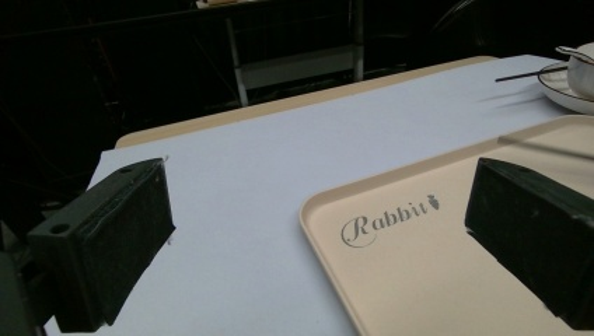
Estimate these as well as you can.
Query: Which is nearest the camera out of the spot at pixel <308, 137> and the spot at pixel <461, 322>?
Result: The spot at pixel <461, 322>.
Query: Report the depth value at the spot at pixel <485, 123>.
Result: About 0.40 meters.
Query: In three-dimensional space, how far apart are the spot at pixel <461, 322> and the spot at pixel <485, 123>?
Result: About 0.29 meters.
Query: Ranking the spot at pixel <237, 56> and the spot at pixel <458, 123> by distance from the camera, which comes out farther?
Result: The spot at pixel <237, 56>.
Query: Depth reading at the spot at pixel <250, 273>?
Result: About 0.24 meters.
